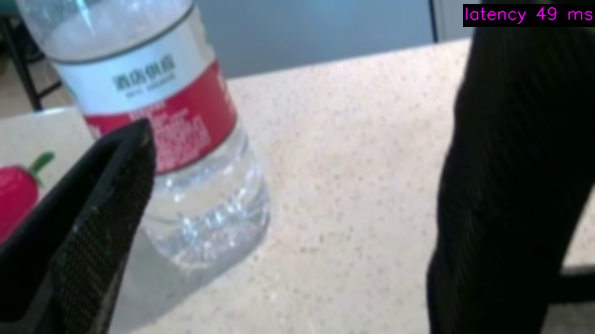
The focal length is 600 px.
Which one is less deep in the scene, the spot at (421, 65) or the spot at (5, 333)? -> The spot at (5, 333).
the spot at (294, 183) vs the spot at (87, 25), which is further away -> The spot at (294, 183), it's more distant.
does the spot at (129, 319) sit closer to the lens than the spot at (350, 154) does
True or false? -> True
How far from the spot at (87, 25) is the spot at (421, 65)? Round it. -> About 0.24 m apart.
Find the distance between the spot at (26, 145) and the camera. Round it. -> Its depth is about 0.44 m.
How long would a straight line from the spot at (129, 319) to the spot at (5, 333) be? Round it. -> Estimated: 0.21 m.
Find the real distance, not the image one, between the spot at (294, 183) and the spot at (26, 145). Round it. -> Close to 0.22 m.
